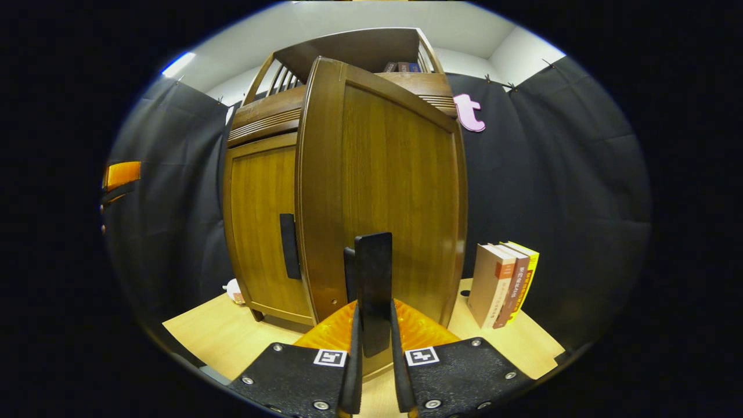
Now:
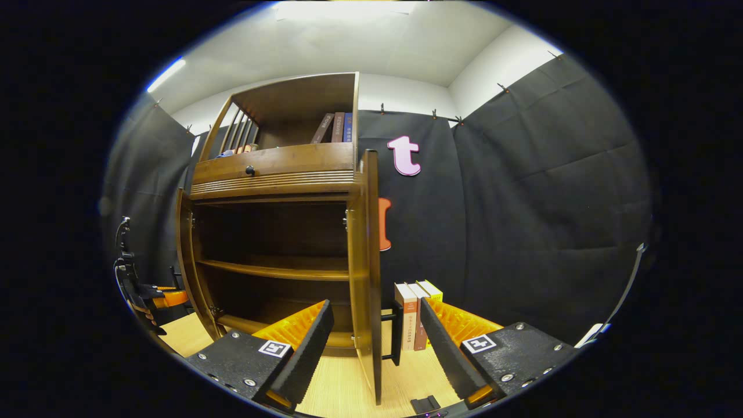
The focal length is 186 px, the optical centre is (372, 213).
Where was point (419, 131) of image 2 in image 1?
[477, 92]
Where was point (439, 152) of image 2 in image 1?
[499, 113]
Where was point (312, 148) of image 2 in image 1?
[396, 75]
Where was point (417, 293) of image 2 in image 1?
[512, 254]
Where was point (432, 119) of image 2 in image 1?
[486, 82]
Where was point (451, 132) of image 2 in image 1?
[508, 96]
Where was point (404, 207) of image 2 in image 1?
[473, 163]
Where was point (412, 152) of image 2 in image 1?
[475, 109]
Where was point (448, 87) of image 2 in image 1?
[489, 59]
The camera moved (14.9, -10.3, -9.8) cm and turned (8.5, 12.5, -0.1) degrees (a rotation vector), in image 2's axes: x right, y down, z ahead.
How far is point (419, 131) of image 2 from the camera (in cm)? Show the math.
Same point in image 1: (477, 92)
Lens distortion: too large to triangulate
Estimated depth: about 114.4 cm
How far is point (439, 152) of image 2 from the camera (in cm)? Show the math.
Same point in image 1: (499, 113)
Lens distortion: too large to triangulate
Estimated depth: about 112.3 cm
